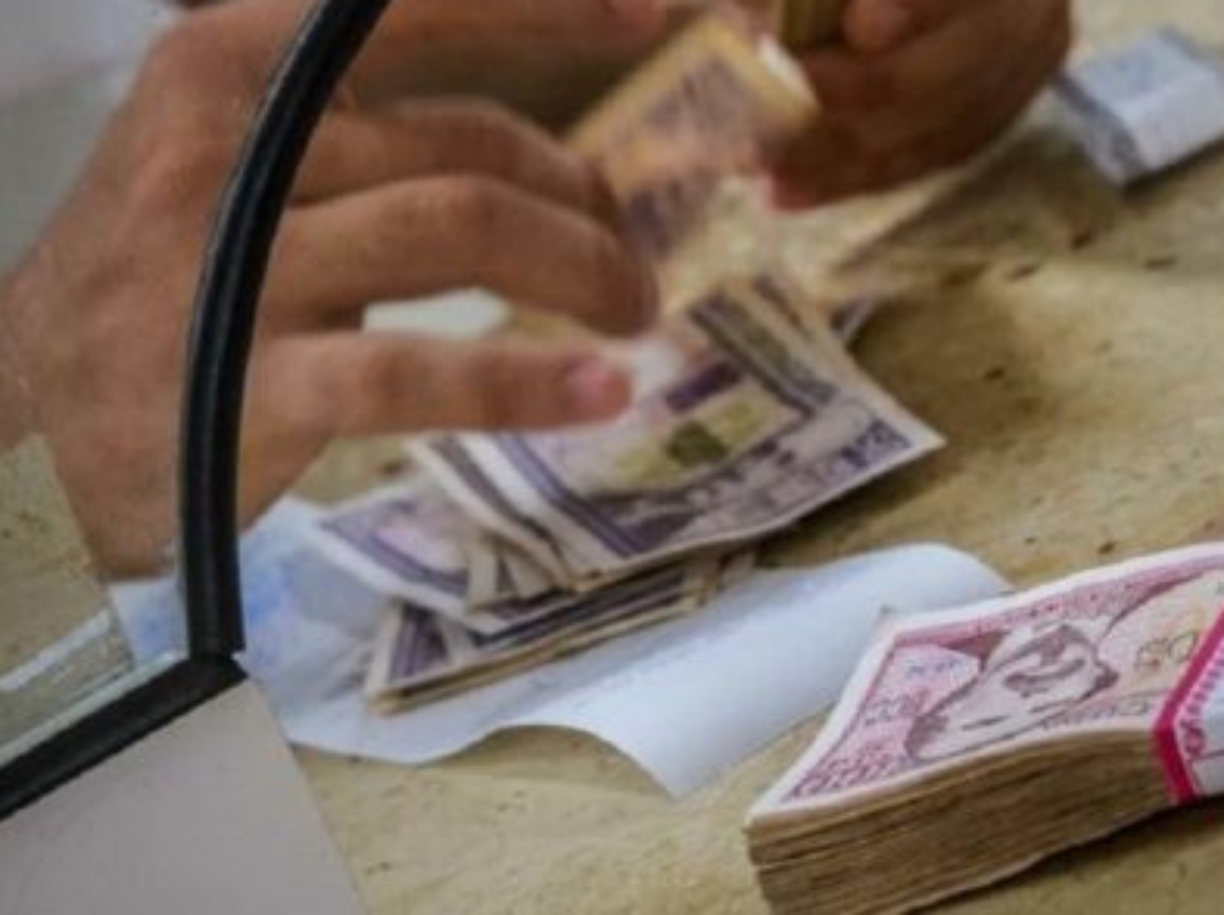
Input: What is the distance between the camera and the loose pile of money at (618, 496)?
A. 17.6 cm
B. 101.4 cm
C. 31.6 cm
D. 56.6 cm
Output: B
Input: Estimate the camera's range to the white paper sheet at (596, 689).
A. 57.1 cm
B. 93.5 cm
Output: B
